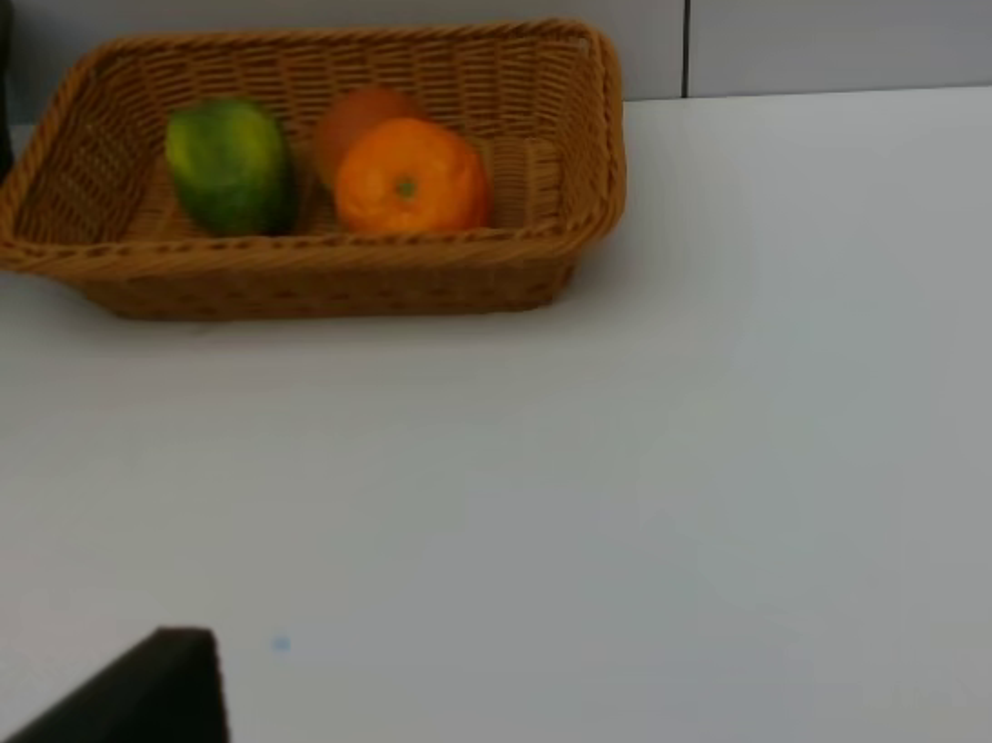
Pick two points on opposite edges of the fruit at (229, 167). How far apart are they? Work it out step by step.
Real size ≈ 5.8 cm
Edges: (171, 172), (292, 162)
Size in pixels = sqrt((292 - 171)^2 + (172 - 162)^2) = 121 px
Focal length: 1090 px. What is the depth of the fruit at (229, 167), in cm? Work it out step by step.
Depth = focal length * real size / size in pixels = 1090 * 5.8 / 121 = 52.2 cm
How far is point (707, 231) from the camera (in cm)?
59.5
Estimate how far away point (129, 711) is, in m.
0.10
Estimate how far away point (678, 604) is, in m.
0.43
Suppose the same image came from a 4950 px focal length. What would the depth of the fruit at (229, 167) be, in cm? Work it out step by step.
Depth = focal length * real size / size in pixels = 4950 * 5.8 / 121 = 237.3 cm
